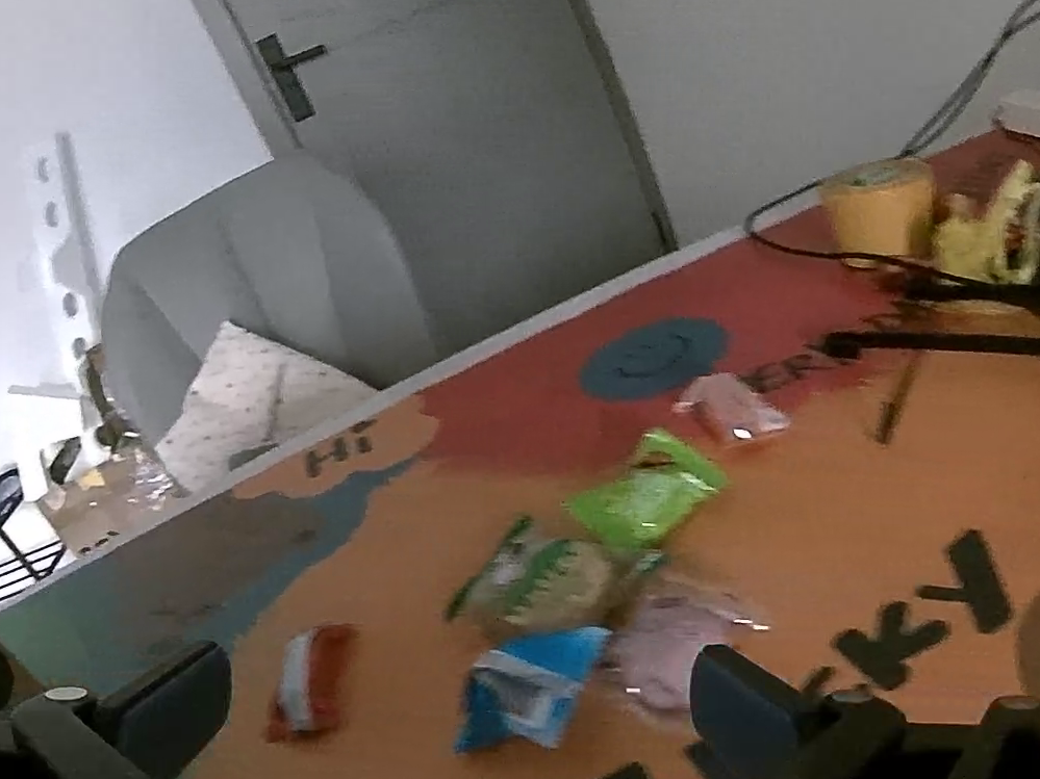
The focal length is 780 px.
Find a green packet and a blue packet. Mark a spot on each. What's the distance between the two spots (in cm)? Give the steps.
Green packet: pixel (671, 478), depth ≈ 32.7 cm
Blue packet: pixel (522, 690), depth ≈ 25.8 cm
Gap in the image plane ≈ 10.0 cm
Depth gap = 32.7 − 25.8 = 6.9 cm
Distance = √(gap in the image plane² + depth gap²) = √(10.0² + 6.9²) = 12.1 cm
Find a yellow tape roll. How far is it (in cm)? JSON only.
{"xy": [880, 207], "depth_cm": 40.8}
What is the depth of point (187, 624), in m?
0.441
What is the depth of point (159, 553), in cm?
53.4
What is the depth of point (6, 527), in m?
1.870
